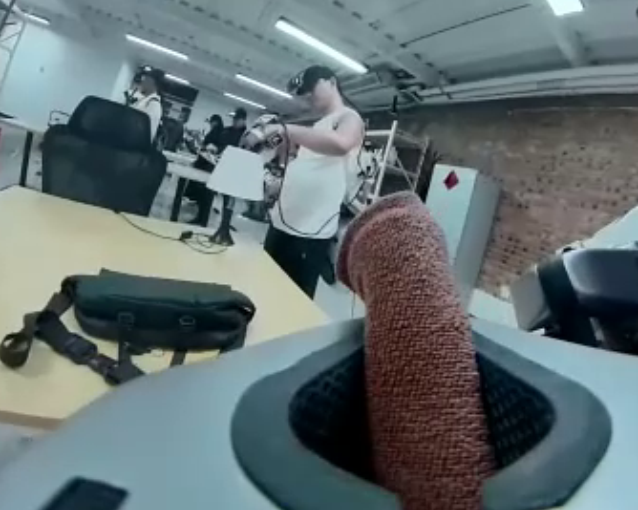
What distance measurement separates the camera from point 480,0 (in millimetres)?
1509

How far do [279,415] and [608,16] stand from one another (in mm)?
2838

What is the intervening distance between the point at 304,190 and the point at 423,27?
98.07 inches

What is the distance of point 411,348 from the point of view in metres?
0.077

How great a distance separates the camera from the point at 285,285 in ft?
3.083

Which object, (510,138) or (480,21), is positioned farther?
(510,138)

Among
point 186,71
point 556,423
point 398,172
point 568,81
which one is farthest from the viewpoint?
point 186,71

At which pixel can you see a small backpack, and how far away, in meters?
(157, 314), 0.507 meters

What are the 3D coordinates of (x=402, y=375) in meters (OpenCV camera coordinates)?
(0.020, 0.033, 0.075)

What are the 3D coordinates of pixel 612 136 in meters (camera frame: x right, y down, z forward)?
(2.450, -0.885, 1.474)

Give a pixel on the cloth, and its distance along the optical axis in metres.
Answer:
(415, 390), 0.072 metres

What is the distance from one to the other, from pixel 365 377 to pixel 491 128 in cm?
345.6

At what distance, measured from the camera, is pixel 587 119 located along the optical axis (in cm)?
165.1

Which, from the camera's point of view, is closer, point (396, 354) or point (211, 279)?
point (396, 354)

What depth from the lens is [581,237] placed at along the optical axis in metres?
1.805

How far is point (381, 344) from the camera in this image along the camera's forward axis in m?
0.083

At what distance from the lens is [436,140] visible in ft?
11.030

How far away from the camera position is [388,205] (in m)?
0.109

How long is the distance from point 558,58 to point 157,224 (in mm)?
3474
